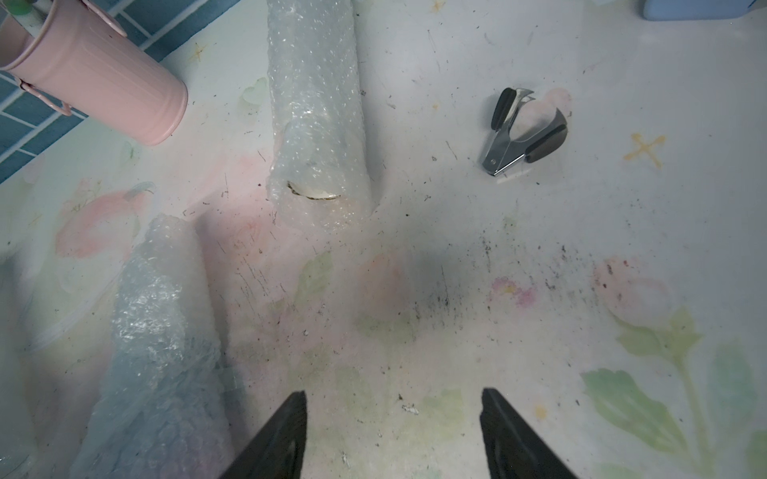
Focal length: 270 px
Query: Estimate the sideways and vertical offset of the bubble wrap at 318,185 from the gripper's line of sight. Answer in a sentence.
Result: Lining up the fingers on the bubble wrap at 318,185 means moving them 1.9 inches left and 1.6 inches up.
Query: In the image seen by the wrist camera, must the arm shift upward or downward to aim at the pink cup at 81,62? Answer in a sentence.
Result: From the wrist cam's viewpoint, getting the tool on the pink cup at 81,62 means going up.
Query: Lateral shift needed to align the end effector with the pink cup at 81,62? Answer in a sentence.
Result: Centering the tool tip on the pink cup at 81,62 calls for a sideways translation of 11.4 inches left.
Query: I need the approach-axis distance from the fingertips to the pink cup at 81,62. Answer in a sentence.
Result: Measured along the approach axis, the fingertips are short of the pink cup at 81,62 by 9.2 inches.
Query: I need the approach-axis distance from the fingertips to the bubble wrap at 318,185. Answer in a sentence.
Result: The approach depth from the fingertips to the bubble wrap at 318,185 is about 4.7 inches.
